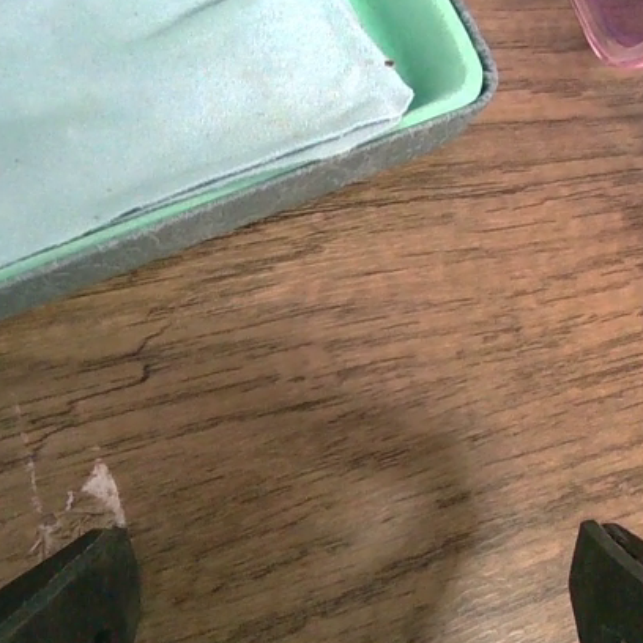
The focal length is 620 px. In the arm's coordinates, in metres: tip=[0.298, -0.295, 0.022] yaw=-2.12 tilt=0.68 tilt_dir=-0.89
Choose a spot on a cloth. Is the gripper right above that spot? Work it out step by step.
Cloth: at (35, 96)
Going straight down, the gripper lands at: (336, 551)
Offset right in the picture: about -0.054 m
Offset up in the picture: about 0.076 m
Picture right, in the arm's axes = (cos(yaw), sin(yaw)) = (cos(-2.12), sin(-2.12)) = (-0.522, -0.853)
Picture up, in the arm's axes = (-sin(yaw), cos(yaw)) = (0.853, -0.522)
Move = offset right * picture right + offset up * picture up = -0.054 * (-0.522, -0.853) + 0.076 * (0.853, -0.522) = (0.093, 0.006) m
Target = tip + move = (0.298, -0.295) + (0.093, 0.006) = (0.391, -0.289) m
Distance to move = sqrt(0.093^2 + 0.006^2) = 0.093 m
Lined up (within 0.02 m)? 0.093 >= 0.02, so no
